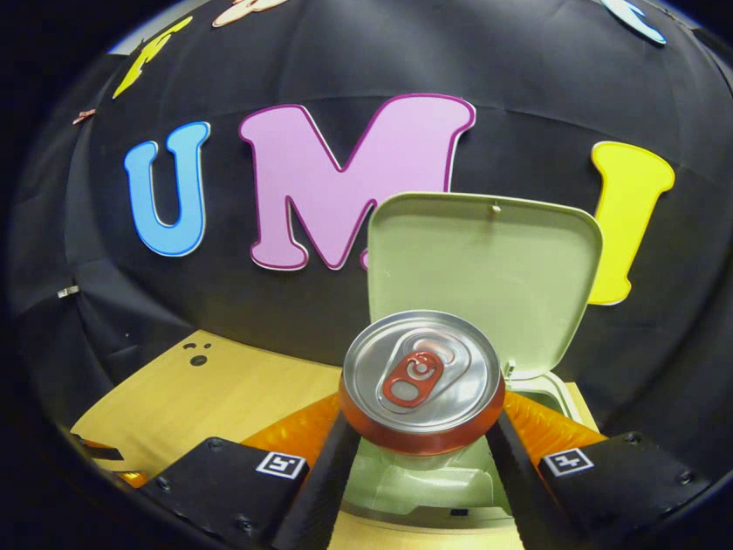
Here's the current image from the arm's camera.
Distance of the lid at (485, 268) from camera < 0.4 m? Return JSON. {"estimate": true}
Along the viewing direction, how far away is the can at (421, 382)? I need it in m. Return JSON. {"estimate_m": 0.086}
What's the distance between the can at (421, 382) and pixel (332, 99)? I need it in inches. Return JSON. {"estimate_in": 15.5}
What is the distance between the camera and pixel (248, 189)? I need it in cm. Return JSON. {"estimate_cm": 41.4}
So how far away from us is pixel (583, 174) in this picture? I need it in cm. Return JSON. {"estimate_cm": 26.4}
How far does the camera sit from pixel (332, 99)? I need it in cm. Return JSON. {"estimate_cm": 31.5}
